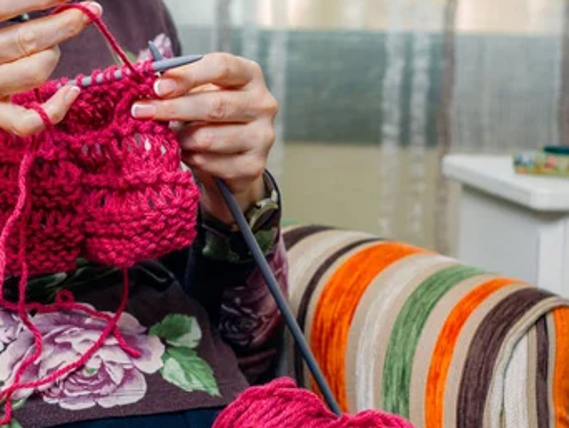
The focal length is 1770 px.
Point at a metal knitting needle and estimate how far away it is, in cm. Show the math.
Position in the image: (270, 282)
Edges: (150, 42), (336, 415)
Size in pixels = √((336 − 150)² + (415 − 42)²) = 417 px
Actual size ≈ 31.9 cm
Depth = focal length × actual size / size in pixels = 1770 × 31.9 / 417 = 135.4 cm
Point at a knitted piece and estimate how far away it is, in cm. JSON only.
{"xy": [69, 189], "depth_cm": 126.8}
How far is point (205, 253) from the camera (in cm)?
140.2
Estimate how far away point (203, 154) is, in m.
1.293
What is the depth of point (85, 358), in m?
1.290
